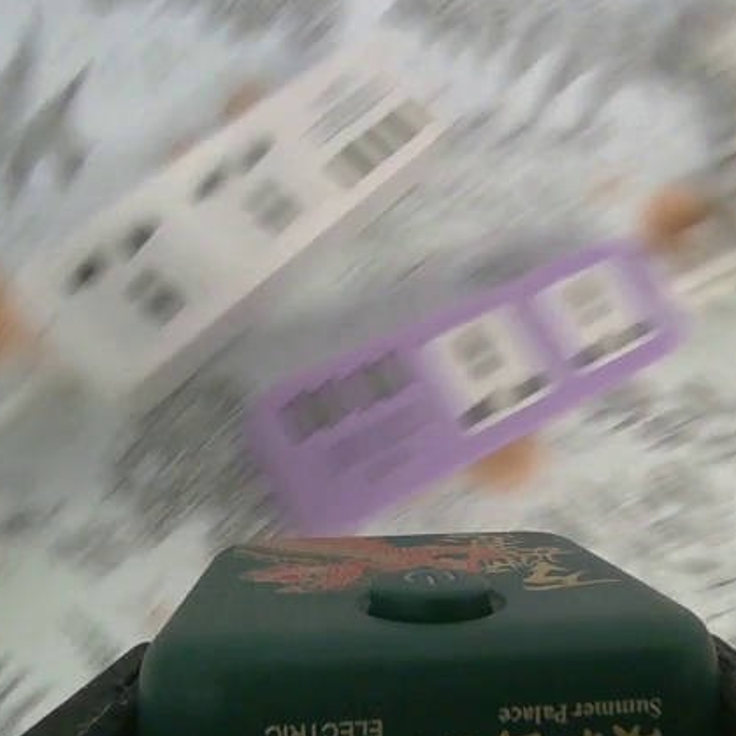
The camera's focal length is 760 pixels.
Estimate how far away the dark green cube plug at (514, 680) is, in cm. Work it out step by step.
Real size ≈ 5.3 cm
Edges: (139, 680), (719, 680)
Size in the image = 719 - 139 = 580 px
Depth = focal length * real size / size in the image = 760 * 5.3 / 580 = 6.9 cm
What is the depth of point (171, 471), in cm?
24.1
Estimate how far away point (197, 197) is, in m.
0.24
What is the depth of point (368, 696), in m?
0.07
